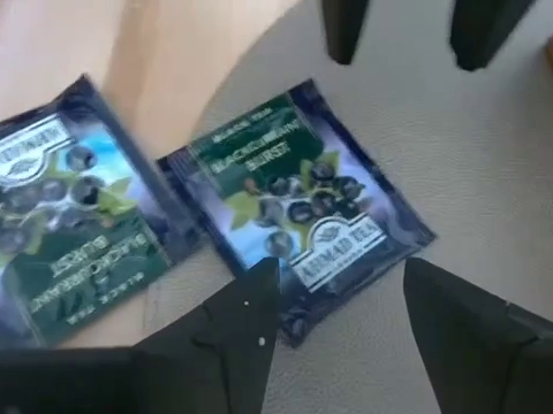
the dark blue tea packet seen at column 293, row 199 measured width - 6 centimeters.
